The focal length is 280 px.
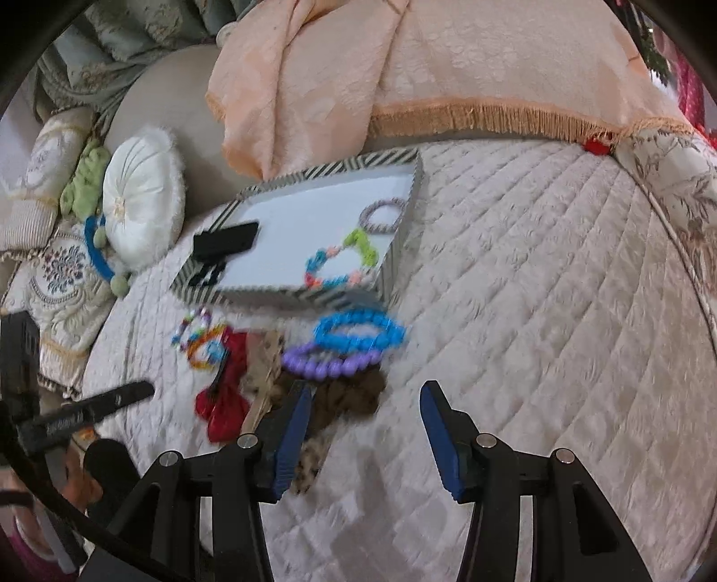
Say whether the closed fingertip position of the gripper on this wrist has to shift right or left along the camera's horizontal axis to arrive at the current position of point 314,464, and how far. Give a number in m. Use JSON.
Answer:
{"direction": "left", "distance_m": 0.032}

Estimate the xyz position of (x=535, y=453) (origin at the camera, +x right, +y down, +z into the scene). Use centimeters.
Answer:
(10.3, 8.0, 12.6)

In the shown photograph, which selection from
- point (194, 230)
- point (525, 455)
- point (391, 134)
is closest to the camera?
point (525, 455)

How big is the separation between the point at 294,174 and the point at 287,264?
182 mm

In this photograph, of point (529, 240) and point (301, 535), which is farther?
point (529, 240)

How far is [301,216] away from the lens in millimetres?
358

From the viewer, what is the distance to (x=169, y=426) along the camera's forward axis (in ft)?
0.78

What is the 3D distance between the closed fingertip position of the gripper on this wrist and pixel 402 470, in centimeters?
6.6

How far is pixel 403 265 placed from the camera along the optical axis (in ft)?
0.81

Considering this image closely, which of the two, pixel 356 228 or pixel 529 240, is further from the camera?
pixel 356 228

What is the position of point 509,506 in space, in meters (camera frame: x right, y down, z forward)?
(0.035, 0.045, 0.047)

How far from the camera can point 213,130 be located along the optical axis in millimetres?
456

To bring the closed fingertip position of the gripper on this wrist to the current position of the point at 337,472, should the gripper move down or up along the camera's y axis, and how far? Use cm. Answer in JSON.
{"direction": "down", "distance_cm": 6.5}

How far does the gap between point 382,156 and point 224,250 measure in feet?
0.83

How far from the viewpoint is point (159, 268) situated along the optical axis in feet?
1.69

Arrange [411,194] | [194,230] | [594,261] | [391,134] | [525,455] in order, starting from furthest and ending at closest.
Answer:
1. [194,230]
2. [391,134]
3. [411,194]
4. [594,261]
5. [525,455]

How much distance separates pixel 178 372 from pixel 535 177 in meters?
0.49

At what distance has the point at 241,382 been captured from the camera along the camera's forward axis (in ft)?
0.74

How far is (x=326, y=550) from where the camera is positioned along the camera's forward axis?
0.433 feet

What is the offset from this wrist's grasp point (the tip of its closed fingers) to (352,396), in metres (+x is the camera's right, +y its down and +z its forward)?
(-0.006, 0.013, 0.041)

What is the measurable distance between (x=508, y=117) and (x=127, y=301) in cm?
89.8

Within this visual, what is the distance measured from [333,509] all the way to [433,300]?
6.74 inches

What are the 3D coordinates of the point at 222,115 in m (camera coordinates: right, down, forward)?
(-0.291, -0.425, 0.409)

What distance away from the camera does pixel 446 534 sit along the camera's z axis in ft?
0.39

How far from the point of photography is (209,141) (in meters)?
0.48

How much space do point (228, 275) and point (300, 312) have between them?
0.16 metres

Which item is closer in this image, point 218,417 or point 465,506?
point 465,506
